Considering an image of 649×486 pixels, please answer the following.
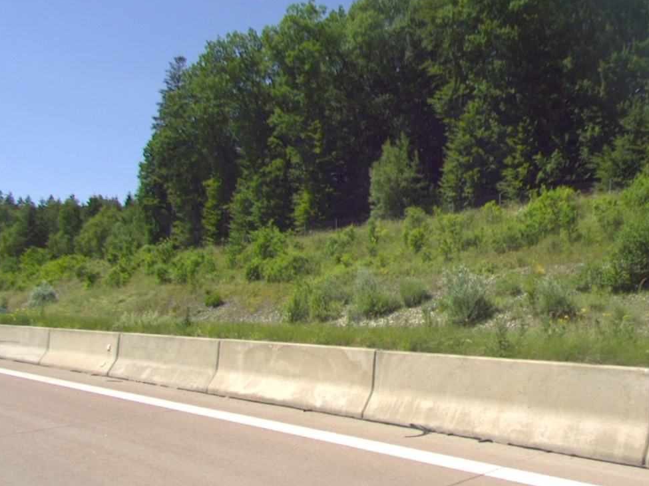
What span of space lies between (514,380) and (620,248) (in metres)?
29.2

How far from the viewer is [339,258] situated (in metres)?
55.2

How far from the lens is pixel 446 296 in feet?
128

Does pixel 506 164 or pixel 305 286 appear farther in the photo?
pixel 506 164

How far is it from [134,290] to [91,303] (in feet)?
15.5

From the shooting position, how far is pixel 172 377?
11410 millimetres

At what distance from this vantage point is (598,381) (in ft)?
18.9

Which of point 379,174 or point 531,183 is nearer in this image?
point 531,183

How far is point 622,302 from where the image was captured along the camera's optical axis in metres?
31.3

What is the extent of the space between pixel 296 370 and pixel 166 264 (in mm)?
74797

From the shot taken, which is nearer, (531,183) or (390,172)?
(531,183)

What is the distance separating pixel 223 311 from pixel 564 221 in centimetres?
2923

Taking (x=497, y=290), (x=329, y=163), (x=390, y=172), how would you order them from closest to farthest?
(x=497, y=290)
(x=390, y=172)
(x=329, y=163)

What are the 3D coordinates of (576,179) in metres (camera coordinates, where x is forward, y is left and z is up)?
(58.53, -22.98, 5.70)

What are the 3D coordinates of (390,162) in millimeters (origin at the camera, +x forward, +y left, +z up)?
(70712, -7099, 8261)

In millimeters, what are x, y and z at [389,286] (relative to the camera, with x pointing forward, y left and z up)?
(47328, -4721, -2986)

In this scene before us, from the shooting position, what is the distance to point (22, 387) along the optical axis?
471 inches

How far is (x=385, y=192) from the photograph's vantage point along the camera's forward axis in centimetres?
6873

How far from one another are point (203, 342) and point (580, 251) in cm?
3355

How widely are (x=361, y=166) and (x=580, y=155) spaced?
28358 millimetres

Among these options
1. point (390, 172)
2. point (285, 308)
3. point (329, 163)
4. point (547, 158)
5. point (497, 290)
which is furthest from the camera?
point (329, 163)

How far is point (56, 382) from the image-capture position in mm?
12626

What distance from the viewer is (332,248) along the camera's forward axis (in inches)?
2287
